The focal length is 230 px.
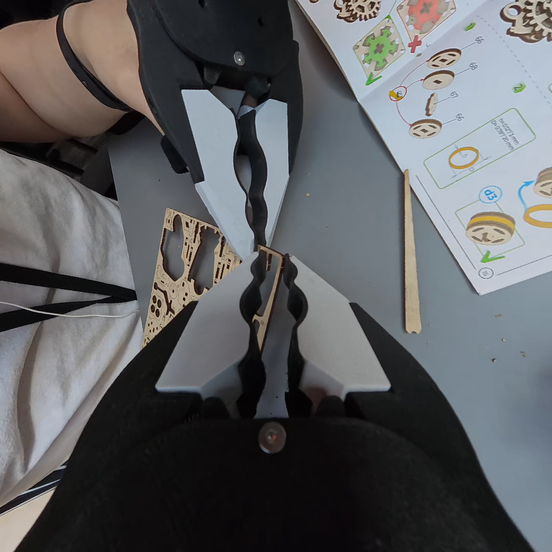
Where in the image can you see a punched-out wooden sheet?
(185, 268)

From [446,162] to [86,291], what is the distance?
0.325 m

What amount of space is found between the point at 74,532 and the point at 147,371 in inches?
1.31

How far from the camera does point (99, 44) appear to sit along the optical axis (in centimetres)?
14.0

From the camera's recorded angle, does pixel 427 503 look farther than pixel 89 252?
No

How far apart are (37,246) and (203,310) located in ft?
0.772

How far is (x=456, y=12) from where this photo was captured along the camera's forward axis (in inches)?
5.50

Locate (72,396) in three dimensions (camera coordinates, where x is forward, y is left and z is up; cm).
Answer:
(21.3, 18.7, -11.1)

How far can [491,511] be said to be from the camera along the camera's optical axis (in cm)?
4.3

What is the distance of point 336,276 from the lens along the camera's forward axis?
0.174m

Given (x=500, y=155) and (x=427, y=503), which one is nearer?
(x=427, y=503)

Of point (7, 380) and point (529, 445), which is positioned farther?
point (7, 380)

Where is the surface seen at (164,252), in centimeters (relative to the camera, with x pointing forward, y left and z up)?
(26.2, 12.6, 2.7)

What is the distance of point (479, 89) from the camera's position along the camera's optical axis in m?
0.135

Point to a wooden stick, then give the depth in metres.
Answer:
[411,253], 0.148 metres

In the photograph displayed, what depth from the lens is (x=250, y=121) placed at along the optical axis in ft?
0.428

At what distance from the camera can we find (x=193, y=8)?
10.1 cm

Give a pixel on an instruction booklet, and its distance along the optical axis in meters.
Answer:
(448, 119), 0.142 meters

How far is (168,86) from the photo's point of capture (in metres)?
0.106

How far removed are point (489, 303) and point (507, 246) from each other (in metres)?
0.033
